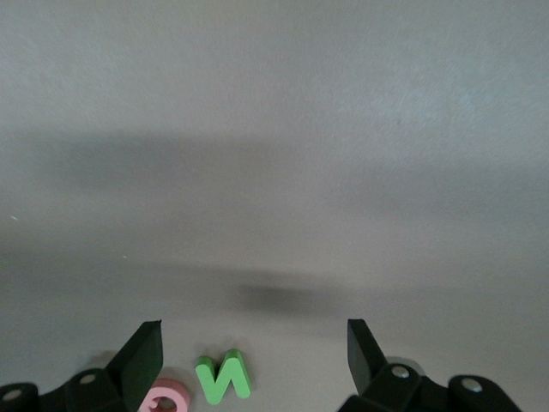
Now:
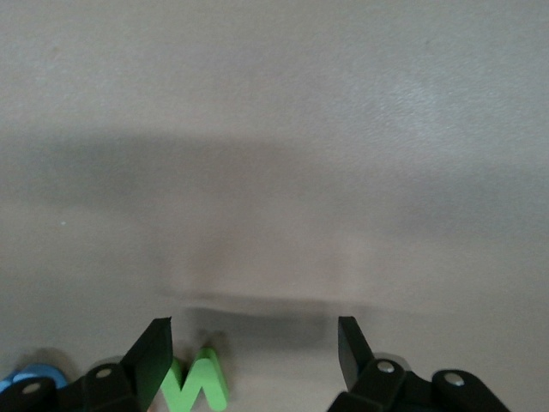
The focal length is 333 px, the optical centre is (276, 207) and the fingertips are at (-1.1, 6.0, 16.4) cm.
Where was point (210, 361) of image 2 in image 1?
[237, 360]
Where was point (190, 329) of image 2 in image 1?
[221, 335]
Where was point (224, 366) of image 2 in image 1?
[247, 363]
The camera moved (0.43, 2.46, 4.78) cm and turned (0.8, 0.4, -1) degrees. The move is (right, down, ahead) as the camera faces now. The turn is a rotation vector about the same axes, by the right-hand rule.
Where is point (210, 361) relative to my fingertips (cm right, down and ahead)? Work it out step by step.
Match in image 1: (237, 360)
Lens distortion: small
With the camera's turn undone = (237, 360) rotated by (-0.8, -0.4, 1) degrees = (232, 365)
Parallax in x = 232 − 210 = 22 px
Pixels from centre = 232 − 276 = -44 px
Depth = (focal length × move right − pixels from centre × move ahead) / parallax = (333 × 0.43 − (-44) × 4.78) / 22 = (143.19 − (-210.32)) / 22 = 353.51 / 22 = 16.1 cm
Right of the camera = (x − centre x) × depth / focal length = (210 − 276) × 16.1 / 333 = -3.2 cm
Down from the camera = (y − centre y) × depth / focal length = (361 − 207) × 16.1 / 333 = 7.4 cm
From the fingertips = (right, down, depth) − fingertips = (-3.2, 7.4, 16.1) − (-1.1, 6.0, 16.4) = (-2.1, 1.4, -0.3) cm
Between the fingers? maybe
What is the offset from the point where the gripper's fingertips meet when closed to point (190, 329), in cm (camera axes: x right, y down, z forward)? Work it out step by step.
Match in image 1: (221, 335)
Lens distortion: small
With the camera's turn undone = (221, 335) rotated by (-0.8, -0.4, 1) degrees = (216, 340)
Parallax in x = 216 − 190 = 26 px
Pixels from centre = 216 − 276 = -60 px
Depth = (focal length × move right − pixels from centre × move ahead) / parallax = (333 × 0.43 − (-60) × 4.78) / 26 = (143.19 − (-286.8)) / 26 = 429.99 / 26 = 16.5 cm
Right of the camera = (x − centre x) × depth / focal length = (190 − 276) × 16.5 / 333 = -4.3 cm
Down from the camera = (y − centre y) × depth / focal length = (329 − 207) × 16.5 / 333 = 6.0 cm
From the fingertips = (right, down, depth) − fingertips = (-4.3, 6.0, 16.5) − (-1.1, 6.0, 16.4) = (-3.2, 0.0, 0.1) cm
Between the fingers? maybe
